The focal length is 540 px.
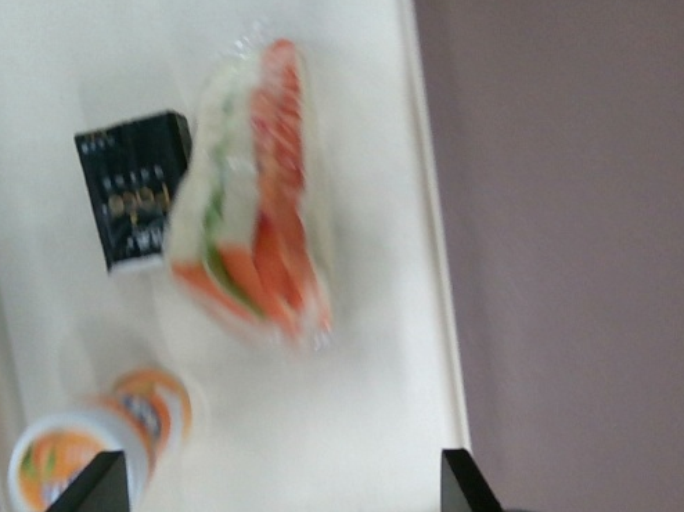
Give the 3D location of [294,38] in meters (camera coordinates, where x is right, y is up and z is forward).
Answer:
(-0.025, 0.114, 0.281)

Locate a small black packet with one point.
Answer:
(133, 191)

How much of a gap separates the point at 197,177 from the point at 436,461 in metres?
0.197

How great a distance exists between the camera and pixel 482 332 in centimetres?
28.7

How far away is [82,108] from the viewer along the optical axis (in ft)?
0.939

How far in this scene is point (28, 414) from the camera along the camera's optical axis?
296 millimetres

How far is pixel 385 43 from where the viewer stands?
28.0 centimetres

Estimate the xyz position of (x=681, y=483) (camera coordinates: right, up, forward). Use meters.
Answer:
(0.183, -0.123, 0.288)

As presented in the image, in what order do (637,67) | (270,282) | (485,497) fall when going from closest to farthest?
(485,497) → (270,282) → (637,67)

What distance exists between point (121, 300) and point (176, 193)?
0.077 meters

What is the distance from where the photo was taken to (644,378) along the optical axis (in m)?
0.285

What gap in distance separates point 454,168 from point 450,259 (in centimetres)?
4.8

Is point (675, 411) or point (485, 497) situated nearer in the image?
point (485, 497)

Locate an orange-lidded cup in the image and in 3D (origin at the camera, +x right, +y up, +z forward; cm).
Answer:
(94, 437), at (-10.1, -7.4, 21.1)

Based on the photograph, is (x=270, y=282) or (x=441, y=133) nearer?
(x=270, y=282)

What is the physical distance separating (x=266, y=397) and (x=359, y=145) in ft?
0.477

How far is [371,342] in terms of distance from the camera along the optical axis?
0.288 metres

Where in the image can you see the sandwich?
(255, 216)

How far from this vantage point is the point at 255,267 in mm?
189

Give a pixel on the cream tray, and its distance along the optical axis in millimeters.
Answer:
[42,22], 285 millimeters

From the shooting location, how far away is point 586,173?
11.05 inches
